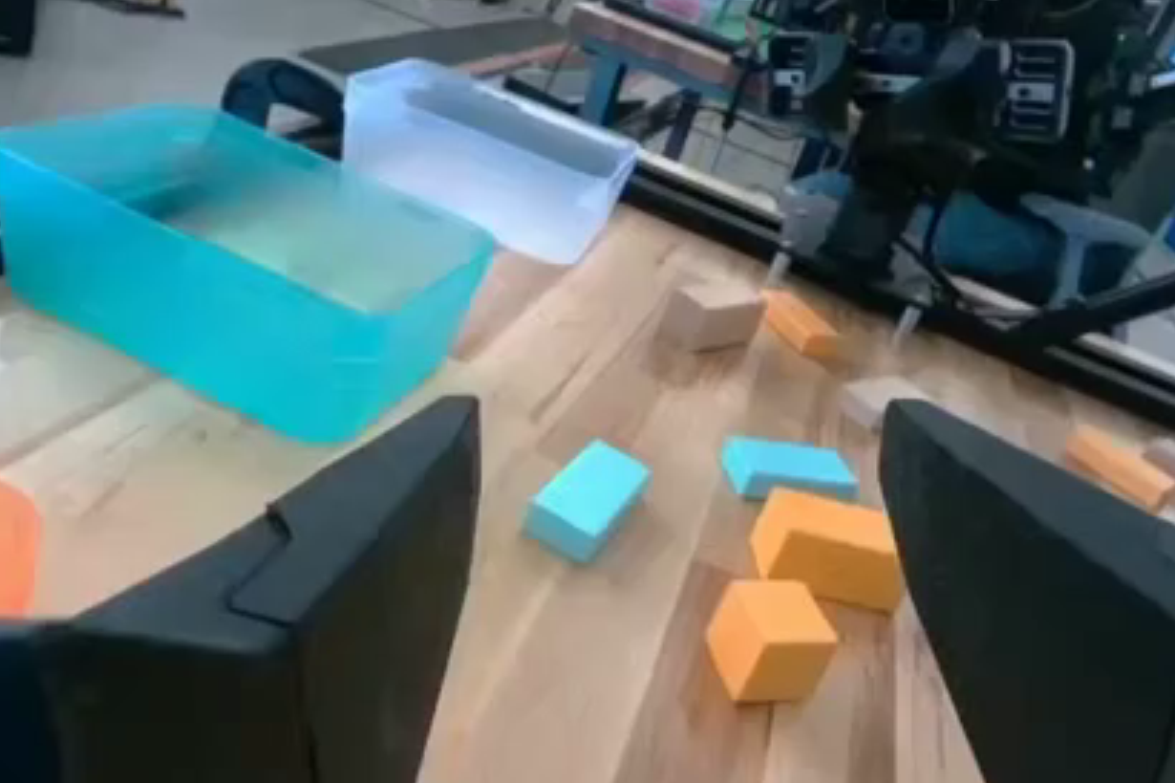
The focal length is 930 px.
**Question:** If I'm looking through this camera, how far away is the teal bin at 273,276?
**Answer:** 334 mm

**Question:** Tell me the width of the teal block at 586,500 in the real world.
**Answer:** 31 mm

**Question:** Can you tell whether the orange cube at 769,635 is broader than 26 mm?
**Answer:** yes

